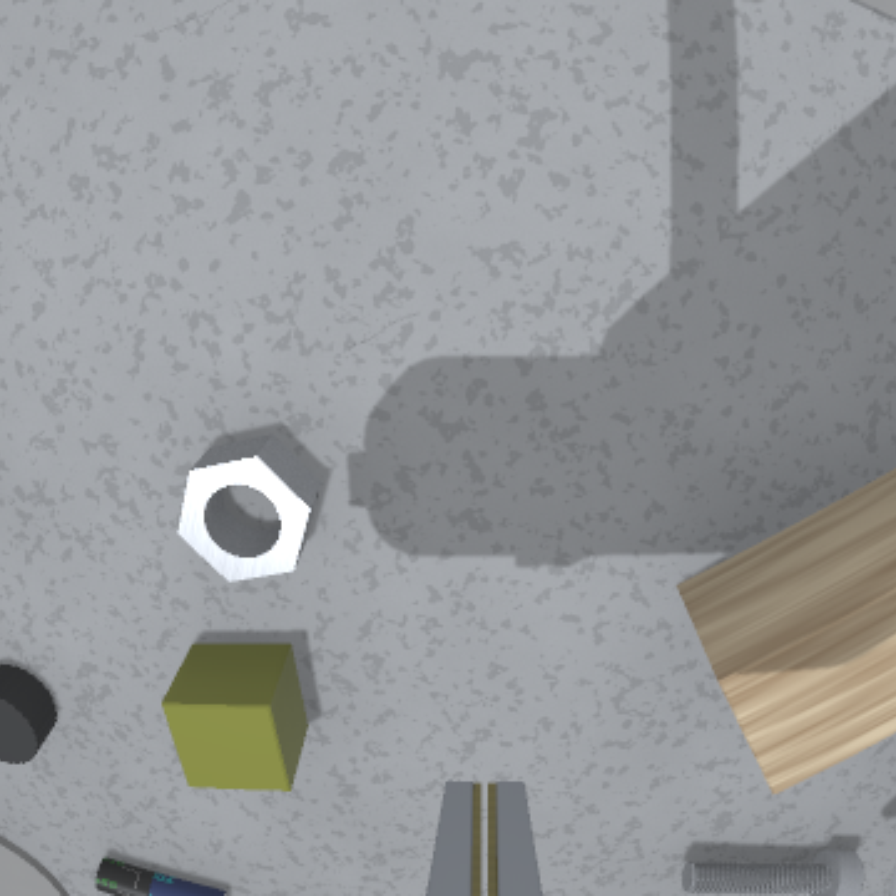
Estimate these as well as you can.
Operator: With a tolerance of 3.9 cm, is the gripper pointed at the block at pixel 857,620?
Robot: No
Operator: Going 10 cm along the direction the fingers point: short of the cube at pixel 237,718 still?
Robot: No
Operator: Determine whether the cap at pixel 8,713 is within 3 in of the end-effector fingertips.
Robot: No
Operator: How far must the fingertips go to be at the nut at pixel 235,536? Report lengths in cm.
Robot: 10.3 cm
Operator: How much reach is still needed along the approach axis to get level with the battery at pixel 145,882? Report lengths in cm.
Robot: 7.4 cm
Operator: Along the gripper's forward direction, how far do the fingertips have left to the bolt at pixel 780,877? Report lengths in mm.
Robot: 72 mm
